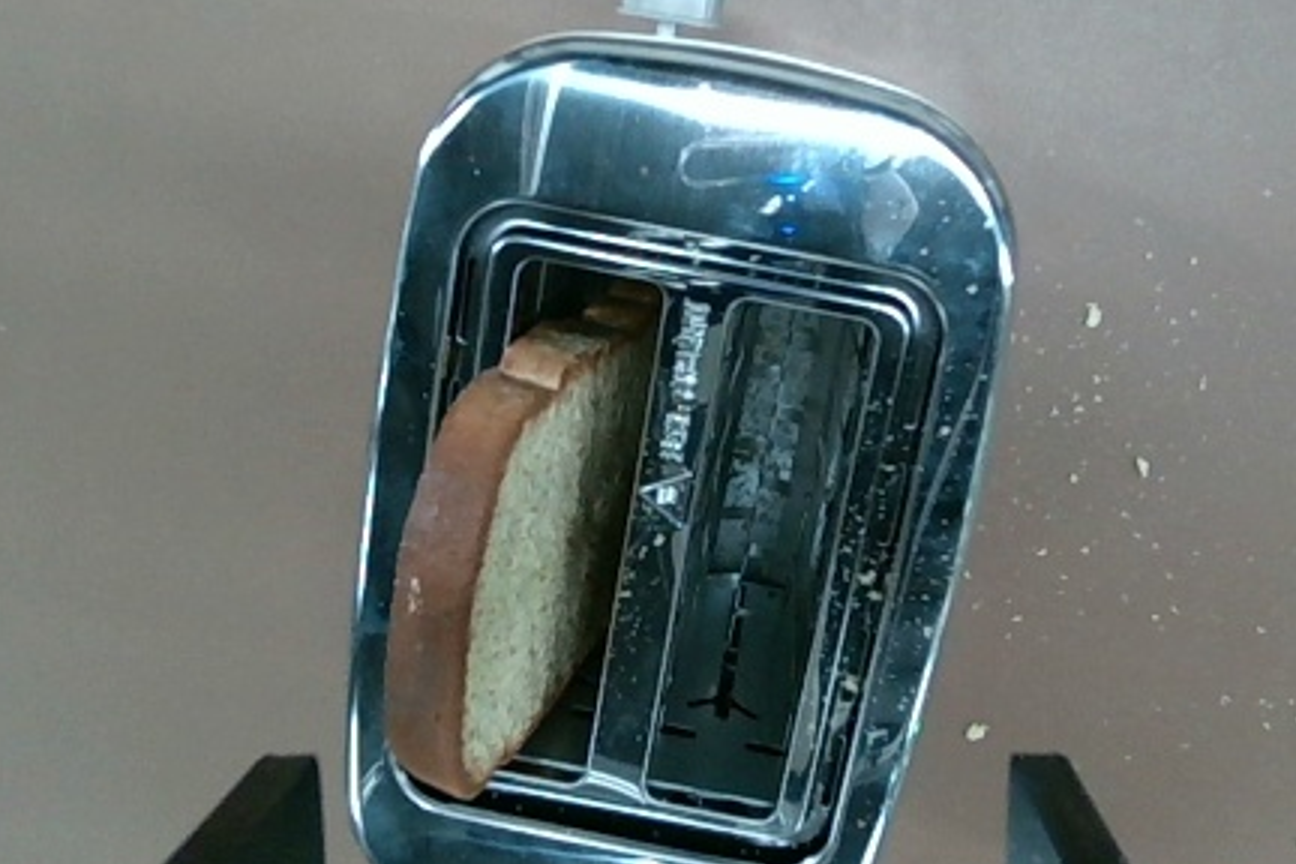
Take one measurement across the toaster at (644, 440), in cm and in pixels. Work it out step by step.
Real span: about 14.8 cm
Opposite edges: (380, 390), (969, 502)
Apparent span = sqrt((969 - 380)^2 + (502 - 390)^2) = 600 px
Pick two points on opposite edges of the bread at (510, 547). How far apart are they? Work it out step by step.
Real span: about 11.2 cm
Opposite edges: (464, 797), (552, 326)
Apparent span = sqrt((552 - 464)^2 + (797 - 326)^2) = 479 px
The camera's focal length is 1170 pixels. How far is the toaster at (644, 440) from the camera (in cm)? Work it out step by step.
Distance from the camera = focal length * real span / apparent span = 1170 * 14.8 / 600 = 28.9 cm
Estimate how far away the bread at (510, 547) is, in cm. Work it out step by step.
Distance from the camera = focal length * real span / apparent span = 1170 * 11.2 / 479 = 27.4 cm
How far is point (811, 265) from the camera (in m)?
0.274
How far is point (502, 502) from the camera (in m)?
0.250
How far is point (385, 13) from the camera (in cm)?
44.8
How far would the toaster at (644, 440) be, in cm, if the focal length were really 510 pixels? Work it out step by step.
Distance from the camera = focal length * real span / apparent span = 510 * 14.8 / 600 = 12.6 cm
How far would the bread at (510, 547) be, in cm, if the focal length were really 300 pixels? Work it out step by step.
Distance from the camera = focal length * real span / apparent span = 300 * 11.2 / 479 = 7.0 cm
